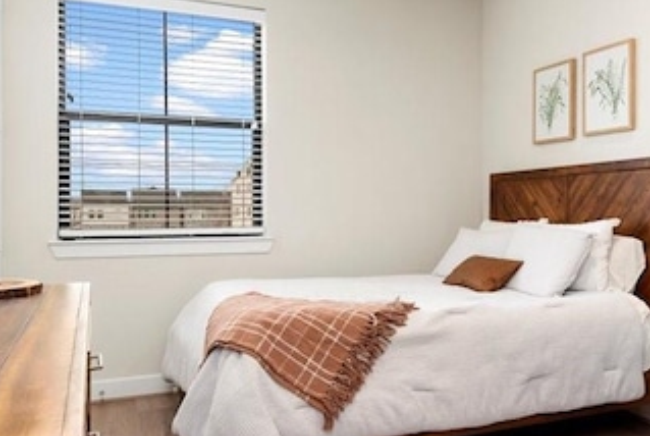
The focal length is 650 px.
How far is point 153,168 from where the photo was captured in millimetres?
4314

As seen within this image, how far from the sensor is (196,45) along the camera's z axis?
14.4ft

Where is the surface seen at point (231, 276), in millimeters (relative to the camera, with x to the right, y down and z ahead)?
(-599, 382, 4390)

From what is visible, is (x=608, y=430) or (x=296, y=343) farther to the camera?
(x=608, y=430)

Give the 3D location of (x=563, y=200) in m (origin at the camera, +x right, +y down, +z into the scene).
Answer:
(1.52, -0.11, 3.95)

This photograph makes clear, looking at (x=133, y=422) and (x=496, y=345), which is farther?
(x=133, y=422)

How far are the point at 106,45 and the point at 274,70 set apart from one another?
41.2 inches

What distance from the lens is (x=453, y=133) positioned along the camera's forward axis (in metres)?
4.93

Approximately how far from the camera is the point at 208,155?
4.43 metres

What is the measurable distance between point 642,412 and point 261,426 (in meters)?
2.30

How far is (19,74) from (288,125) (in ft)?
5.31

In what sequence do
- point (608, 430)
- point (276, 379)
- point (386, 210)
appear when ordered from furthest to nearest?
point (386, 210)
point (608, 430)
point (276, 379)

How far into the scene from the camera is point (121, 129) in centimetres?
425

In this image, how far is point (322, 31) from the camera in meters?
4.58

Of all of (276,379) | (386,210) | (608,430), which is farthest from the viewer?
(386,210)

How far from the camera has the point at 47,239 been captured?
405cm

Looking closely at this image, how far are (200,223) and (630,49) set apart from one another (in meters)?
2.88

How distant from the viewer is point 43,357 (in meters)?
1.16

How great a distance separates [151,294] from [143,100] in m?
1.23

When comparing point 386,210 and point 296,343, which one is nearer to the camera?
point 296,343

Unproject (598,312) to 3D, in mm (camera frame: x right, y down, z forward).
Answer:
(1341, 464, 3030)

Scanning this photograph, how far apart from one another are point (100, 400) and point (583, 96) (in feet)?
11.4

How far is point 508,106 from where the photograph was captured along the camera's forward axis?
4647 mm
